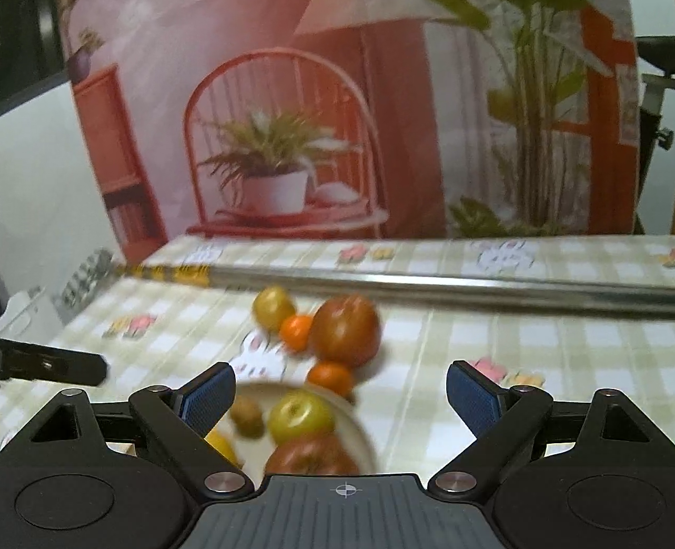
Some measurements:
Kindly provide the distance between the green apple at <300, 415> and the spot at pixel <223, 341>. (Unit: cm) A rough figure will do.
approximately 19 centimeters

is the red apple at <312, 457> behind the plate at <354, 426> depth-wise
no

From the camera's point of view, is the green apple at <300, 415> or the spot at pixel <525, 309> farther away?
the spot at pixel <525, 309>

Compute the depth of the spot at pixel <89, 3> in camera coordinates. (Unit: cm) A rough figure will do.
approximately 64 centimeters

